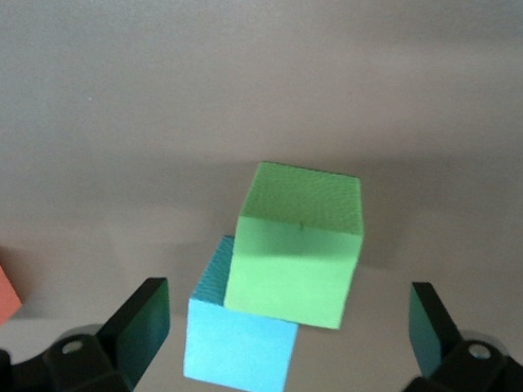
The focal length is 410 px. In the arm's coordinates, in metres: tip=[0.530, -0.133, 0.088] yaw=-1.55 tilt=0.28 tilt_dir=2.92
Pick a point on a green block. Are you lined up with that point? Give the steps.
Green block: pixel (299, 237)
Where the gripper would land: (298, 251)
Gap right in the image ~ 0.000 m
Gap up in the image ~ 0.008 m
Image right, in the arm's axes = (cos(yaw), sin(yaw)) = (cos(-1.55), sin(-1.55)) = (0.021, -1.000)
Image up, in the arm's axes = (-sin(yaw), cos(yaw)) = (1.000, 0.021)
Move = gap right * image right + gap up * image up = 0.000 * (0.021, -1.000) + 0.008 * (1.000, 0.021) = (0.008, 0.000) m
New position = tip + move = (0.530, -0.133) + (0.008, 0.000) = (0.538, -0.133) m
Distance to move = sqrt(0.008**2 + 0.000**2) = 0.008 m
Lined up (within 0.02 m)? 0.008 < 0.02, so yes
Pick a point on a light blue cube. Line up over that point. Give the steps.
Light blue cube: pixel (238, 350)
Where the gripper would land: (298, 251)
Gap right in the image ~ -0.036 m
Gap up in the image ~ -0.067 m
Image right, in the arm's axes = (cos(yaw), sin(yaw)) = (cos(-1.55), sin(-1.55)) = (0.021, -1.000)
Image up, in the arm's axes = (-sin(yaw), cos(yaw)) = (1.000, 0.021)
Move = gap right * image right + gap up * image up = -0.036 * (0.021, -1.000) + (-0.067) * (1.000, 0.021) = (-0.068, 0.035) m
New position = tip + move = (0.530, -0.133) + (-0.068, 0.035) = (0.462, -0.098) m
Distance to move = sqrt((-0.068)**2 + 0.035**2) = 0.076 m
Lined up already (within 0.02 m)? 0.076 >= 0.02, so no
